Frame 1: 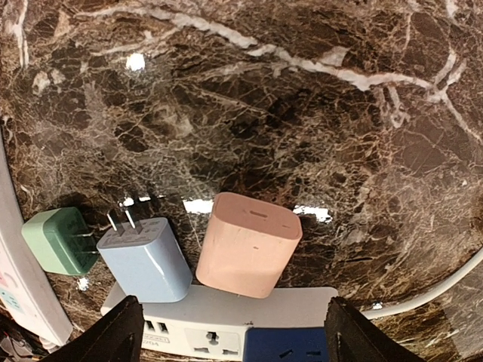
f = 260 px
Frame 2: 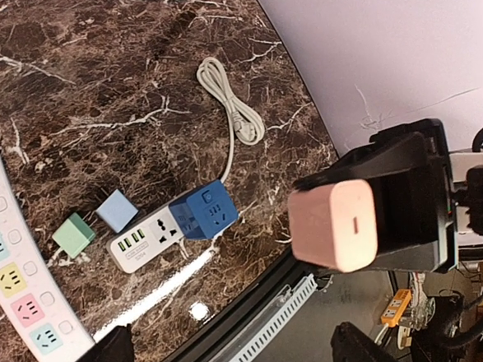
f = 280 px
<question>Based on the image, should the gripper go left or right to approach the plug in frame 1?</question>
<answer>Left.</answer>
